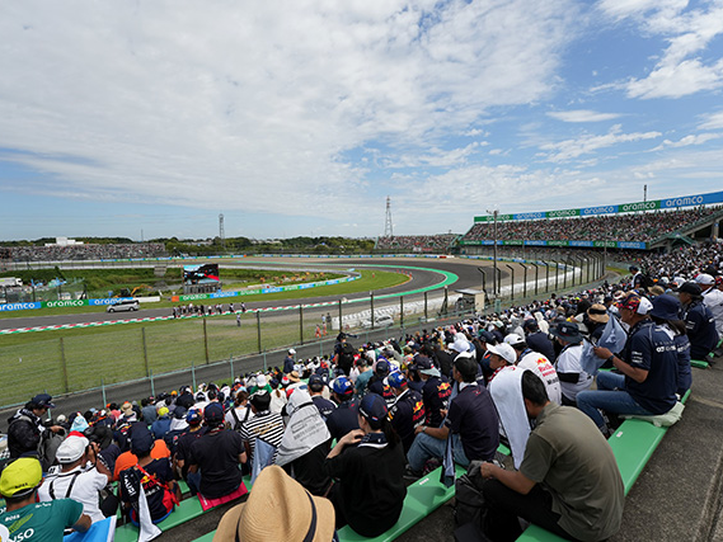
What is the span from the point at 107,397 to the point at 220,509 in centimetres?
1190

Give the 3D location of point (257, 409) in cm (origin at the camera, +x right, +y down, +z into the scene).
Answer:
(-138, 184, 462)

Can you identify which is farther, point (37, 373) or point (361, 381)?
point (37, 373)

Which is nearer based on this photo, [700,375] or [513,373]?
[513,373]

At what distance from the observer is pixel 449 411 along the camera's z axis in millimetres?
3498

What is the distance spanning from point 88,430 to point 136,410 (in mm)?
4131

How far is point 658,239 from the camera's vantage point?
1897 inches

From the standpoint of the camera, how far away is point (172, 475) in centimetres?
422

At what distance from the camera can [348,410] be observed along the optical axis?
13.2 ft

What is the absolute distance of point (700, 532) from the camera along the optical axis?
8.60 feet

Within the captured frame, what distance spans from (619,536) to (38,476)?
4.63 m

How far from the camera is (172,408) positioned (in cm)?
851

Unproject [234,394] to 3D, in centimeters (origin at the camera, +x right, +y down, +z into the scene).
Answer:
(-320, 311, 880)

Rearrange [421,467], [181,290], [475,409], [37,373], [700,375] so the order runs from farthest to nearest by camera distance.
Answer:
[181,290], [37,373], [700,375], [421,467], [475,409]

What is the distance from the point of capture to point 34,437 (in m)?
4.90

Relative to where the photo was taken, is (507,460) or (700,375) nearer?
(507,460)

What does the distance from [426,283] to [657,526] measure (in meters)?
41.9

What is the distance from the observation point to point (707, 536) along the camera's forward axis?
8.49 ft

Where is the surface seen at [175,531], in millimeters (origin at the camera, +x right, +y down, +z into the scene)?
(-2053, 2887, 3863)

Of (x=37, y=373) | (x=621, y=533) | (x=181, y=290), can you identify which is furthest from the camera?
(x=181, y=290)

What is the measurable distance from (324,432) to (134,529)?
2462 millimetres

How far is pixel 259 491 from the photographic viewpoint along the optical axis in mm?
1477

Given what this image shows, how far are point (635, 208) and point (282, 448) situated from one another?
3053 inches
